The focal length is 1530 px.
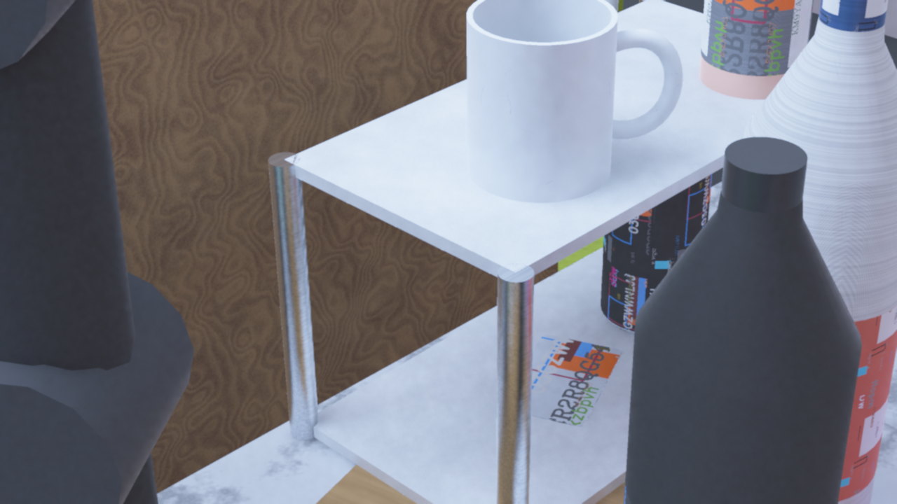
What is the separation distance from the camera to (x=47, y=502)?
611mm

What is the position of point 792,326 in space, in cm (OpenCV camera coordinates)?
(12.7, 2.7, 56.4)

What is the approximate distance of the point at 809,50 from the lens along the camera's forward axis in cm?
71.8

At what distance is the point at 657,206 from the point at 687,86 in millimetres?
80

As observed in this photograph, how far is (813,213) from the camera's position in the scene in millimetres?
719

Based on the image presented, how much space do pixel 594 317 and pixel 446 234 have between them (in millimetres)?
280

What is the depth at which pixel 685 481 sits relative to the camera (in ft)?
1.953

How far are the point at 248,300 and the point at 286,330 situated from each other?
0.285 meters

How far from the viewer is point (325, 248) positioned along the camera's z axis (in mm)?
1203

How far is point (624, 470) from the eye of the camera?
0.883 m

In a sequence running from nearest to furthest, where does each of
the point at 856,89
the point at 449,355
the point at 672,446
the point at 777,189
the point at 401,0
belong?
the point at 777,189
the point at 672,446
the point at 856,89
the point at 449,355
the point at 401,0

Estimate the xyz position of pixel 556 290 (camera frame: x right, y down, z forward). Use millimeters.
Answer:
(74, 26, 1050)

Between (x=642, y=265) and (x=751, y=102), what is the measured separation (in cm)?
13.5

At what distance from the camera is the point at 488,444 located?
905 mm

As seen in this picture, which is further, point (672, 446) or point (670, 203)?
point (670, 203)

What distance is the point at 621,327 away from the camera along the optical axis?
100.0 centimetres

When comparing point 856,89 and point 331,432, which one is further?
point 331,432

